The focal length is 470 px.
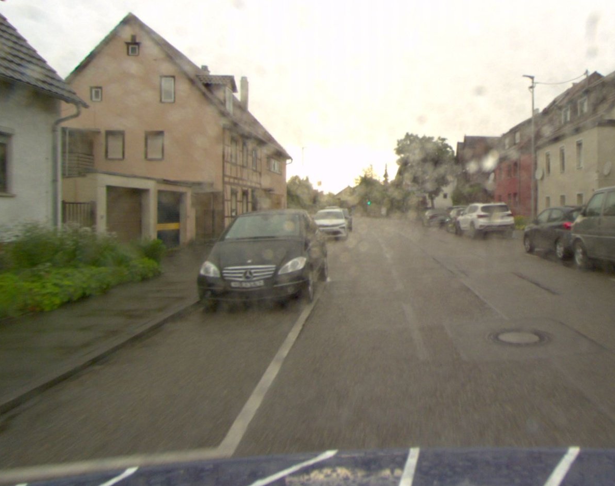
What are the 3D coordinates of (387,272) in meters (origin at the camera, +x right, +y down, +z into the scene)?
(2.15, 0.77, 12.13)

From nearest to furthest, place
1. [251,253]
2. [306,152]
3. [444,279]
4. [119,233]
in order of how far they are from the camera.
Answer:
[251,253] → [444,279] → [119,233] → [306,152]

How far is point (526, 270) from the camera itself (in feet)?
36.1

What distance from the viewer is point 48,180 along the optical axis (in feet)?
41.2

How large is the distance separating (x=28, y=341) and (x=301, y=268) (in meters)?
3.55

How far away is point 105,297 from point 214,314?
2.95 meters

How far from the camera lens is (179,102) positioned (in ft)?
80.2

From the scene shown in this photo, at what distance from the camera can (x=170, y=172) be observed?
24775 millimetres

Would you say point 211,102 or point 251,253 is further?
point 211,102

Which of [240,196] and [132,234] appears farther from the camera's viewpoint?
[240,196]

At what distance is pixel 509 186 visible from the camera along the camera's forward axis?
3559 centimetres

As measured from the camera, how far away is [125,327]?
7.64 metres

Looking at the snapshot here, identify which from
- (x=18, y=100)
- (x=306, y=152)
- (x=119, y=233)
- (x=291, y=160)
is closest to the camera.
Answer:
(x=18, y=100)

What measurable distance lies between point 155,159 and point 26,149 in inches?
518

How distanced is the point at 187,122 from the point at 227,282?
60.4 feet

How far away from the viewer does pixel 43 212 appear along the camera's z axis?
12.5 metres

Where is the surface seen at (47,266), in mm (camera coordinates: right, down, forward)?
(-4094, 352, 9081)

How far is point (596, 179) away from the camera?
20.1 m

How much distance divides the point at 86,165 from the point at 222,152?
6.06 metres

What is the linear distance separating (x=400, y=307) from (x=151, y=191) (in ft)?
38.8

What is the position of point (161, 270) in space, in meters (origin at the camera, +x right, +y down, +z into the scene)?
(-3.19, 0.60, 12.14)

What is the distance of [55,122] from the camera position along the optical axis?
12724mm

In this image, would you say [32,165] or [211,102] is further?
[211,102]
